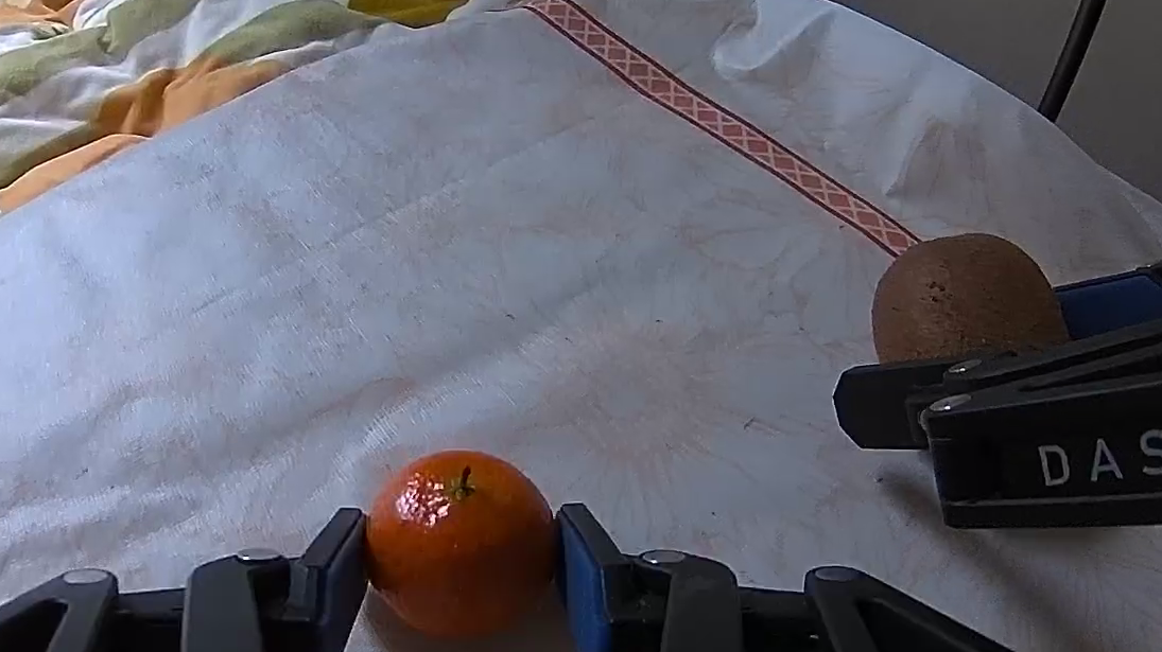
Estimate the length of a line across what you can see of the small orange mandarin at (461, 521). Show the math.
Actual size ≈ 3.5 cm
Edges: (461, 451), (461, 637)
Size in pixels = 637 - 451 = 186 px
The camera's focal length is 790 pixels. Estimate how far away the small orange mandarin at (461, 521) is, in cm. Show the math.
Distance = focal length * actual size / size in pixels = 790 * 3.5 / 186 = 14.9 cm
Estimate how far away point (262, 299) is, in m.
0.23
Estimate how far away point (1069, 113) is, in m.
0.54
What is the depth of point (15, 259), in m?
0.26
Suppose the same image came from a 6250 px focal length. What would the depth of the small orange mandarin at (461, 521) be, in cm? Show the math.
Distance = focal length * actual size / size in pixels = 6250 * 3.5 / 186 = 117.6 cm
